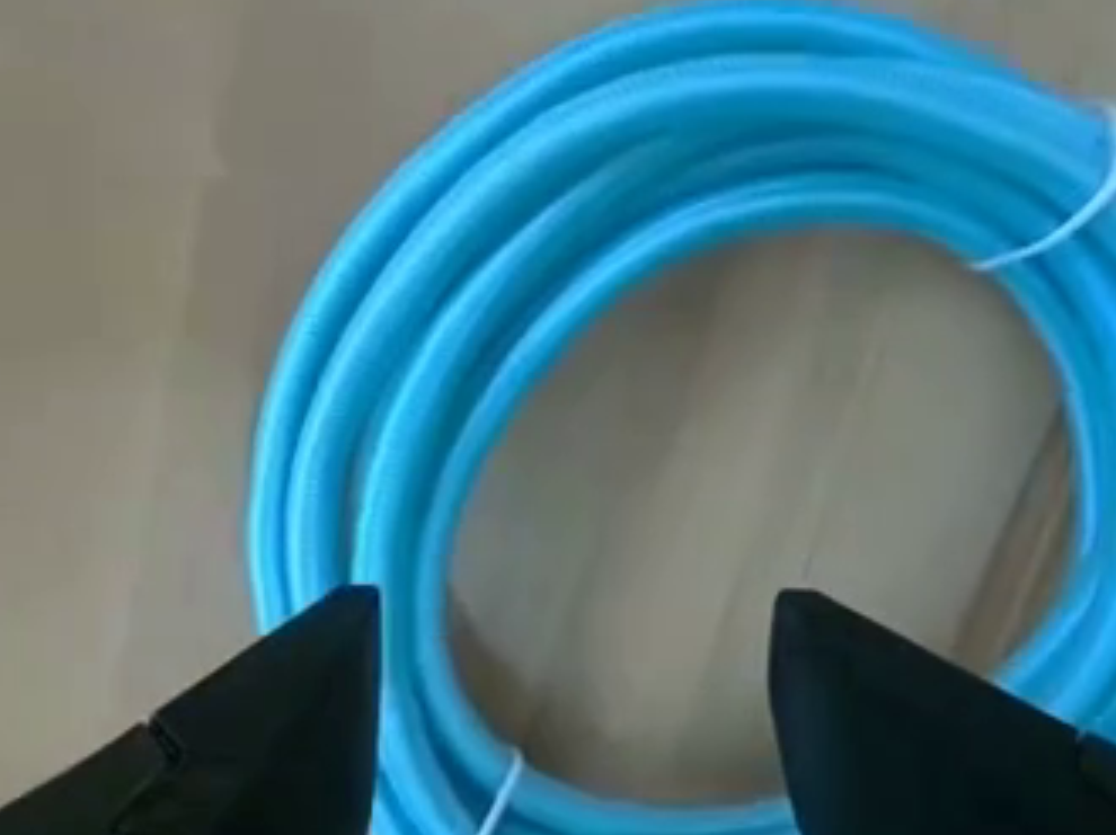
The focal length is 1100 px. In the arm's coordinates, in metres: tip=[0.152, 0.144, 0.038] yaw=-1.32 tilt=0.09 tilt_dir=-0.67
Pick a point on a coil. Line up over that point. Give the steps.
Coil: pixel (755, 157)
Where the gripper would land: (532, 496)
Offset right in the picture ≈ 0.025 m
Offset up in the picture ≈ 0.047 m
Picture right, in the arm's axes = (cos(yaw), sin(yaw)) = (cos(-1.32), sin(-1.32)) = (0.248, -0.969)
Picture up, in the arm's axes = (-sin(yaw), cos(yaw)) = (0.969, 0.248)
Move = offset right × picture right + offset up × picture up = 0.025 × (0.248, -0.969) + 0.047 × (0.969, 0.248) = (0.052, -0.013) m
New position = tip + move = (0.152, 0.144) + (0.052, -0.013) = (0.204, 0.131) m
Length of the move = √(0.052² + (-0.013)²) = 0.054 m
Already lined up (within 0.02 m)? 0.054 ≥ 0.02, so no
